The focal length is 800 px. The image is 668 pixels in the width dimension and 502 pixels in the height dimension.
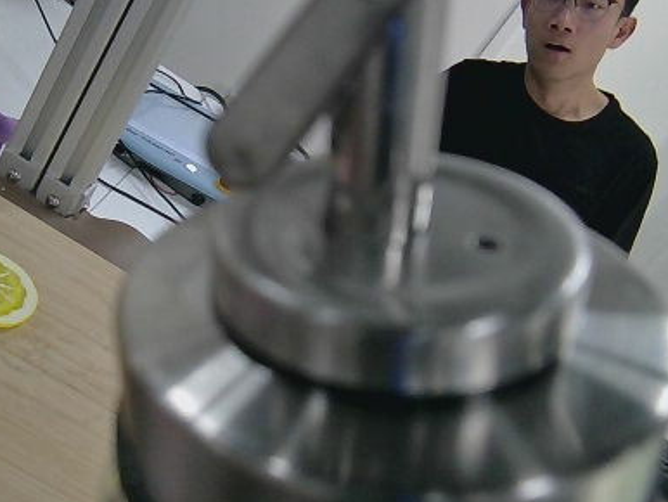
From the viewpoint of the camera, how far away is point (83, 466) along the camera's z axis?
0.387 m

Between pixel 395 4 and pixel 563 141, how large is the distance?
1488mm

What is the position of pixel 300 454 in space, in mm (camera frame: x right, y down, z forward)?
(-6, 35, 138)

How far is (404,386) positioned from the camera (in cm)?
14.5

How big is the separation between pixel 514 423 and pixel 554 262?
34 millimetres

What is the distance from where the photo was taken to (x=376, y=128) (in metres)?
0.145

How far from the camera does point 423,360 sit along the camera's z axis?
144 millimetres

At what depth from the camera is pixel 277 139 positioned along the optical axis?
13.8cm

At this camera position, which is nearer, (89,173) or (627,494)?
(627,494)

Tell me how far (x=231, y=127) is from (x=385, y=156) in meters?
0.029

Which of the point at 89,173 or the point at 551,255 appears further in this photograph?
the point at 89,173

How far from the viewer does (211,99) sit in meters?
1.232

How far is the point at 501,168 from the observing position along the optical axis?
155.9 cm

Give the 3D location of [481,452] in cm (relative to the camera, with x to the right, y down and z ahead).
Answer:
(2.6, 3.5, 14.3)

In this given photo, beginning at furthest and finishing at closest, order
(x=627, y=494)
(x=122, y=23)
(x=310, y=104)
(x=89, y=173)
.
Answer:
(x=89, y=173)
(x=122, y=23)
(x=627, y=494)
(x=310, y=104)

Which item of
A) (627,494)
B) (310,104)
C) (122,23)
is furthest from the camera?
(122,23)

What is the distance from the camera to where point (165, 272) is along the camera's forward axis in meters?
0.174

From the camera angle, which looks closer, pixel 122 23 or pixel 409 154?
pixel 409 154

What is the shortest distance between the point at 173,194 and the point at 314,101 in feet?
2.680

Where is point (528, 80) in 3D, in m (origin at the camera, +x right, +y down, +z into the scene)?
(0.363, -0.320, 1.553)

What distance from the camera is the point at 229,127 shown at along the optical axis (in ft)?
0.455

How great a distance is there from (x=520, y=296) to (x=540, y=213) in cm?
3.2

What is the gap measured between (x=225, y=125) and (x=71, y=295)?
14.83 inches
